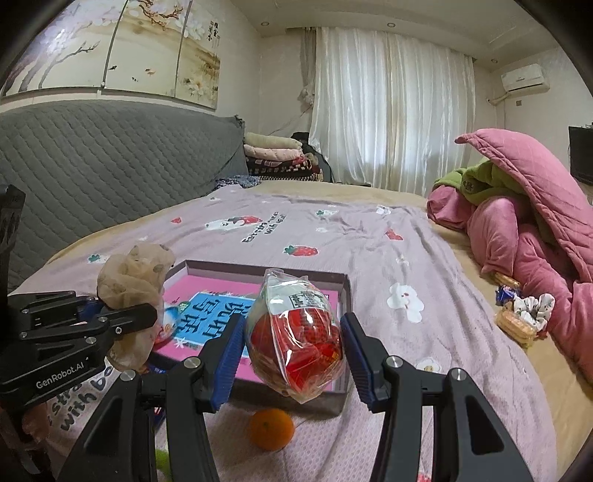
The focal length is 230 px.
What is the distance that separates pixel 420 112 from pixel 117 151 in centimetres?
297.3

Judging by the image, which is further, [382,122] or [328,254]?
[382,122]

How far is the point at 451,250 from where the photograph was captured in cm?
53.4

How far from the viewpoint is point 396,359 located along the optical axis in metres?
0.073

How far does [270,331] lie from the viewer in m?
0.091

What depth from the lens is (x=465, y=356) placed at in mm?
208

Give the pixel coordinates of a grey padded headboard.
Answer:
(93, 167)

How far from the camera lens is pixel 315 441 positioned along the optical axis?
0.144 meters

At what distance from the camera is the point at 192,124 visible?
111.0cm

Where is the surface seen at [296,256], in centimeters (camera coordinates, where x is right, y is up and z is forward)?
(0.5, 0.6, 49.1)

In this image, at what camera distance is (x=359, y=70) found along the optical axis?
77.58 inches

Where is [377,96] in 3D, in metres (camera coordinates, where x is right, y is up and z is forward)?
(0.998, 1.963, 2.087)

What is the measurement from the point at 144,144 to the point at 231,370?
1121mm

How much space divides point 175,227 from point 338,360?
0.682 metres

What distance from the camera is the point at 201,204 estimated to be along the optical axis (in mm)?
853

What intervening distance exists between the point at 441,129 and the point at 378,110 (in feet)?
2.800

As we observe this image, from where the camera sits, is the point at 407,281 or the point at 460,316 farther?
the point at 407,281

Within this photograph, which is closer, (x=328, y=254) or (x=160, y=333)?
(x=160, y=333)
